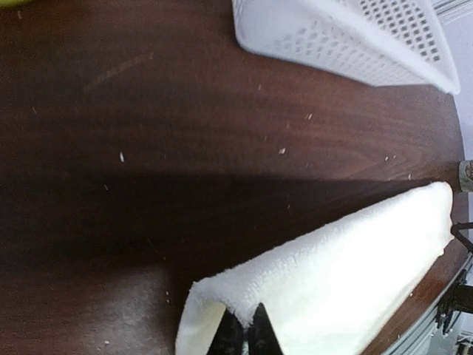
(1) how far from the white perforated basket located at (375, 42) are the gripper tips right now
Measure in mm.
Solution: 149 mm
(2) Distance between end-effector fingertips and the towel located at (332, 285)? Measure in mm.
Solution: 143 mm
